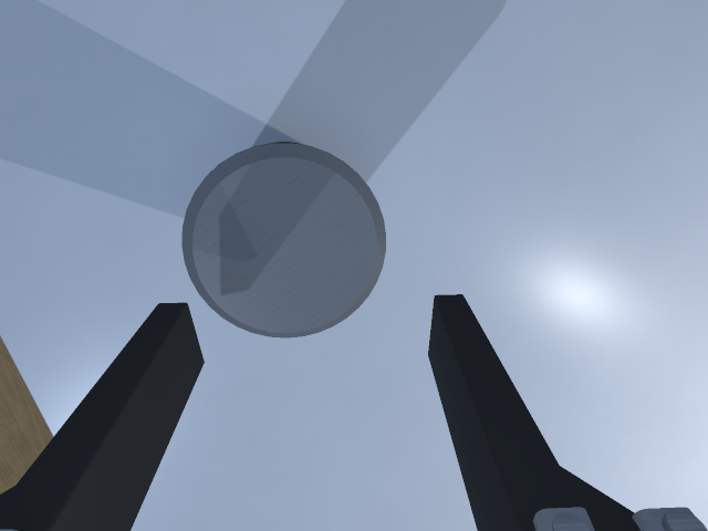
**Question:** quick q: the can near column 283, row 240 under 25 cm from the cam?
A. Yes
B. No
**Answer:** A. Yes

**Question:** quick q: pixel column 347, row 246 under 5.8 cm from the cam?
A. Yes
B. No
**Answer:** B. No

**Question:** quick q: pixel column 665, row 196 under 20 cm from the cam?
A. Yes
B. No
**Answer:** B. No

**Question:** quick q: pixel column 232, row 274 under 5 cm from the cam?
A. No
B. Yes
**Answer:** A. No

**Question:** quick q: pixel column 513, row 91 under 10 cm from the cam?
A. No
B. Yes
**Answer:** A. No

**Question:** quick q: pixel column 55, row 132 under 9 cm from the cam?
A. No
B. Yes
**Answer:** A. No

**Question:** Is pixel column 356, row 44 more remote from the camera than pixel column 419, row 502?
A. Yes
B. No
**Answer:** B. No

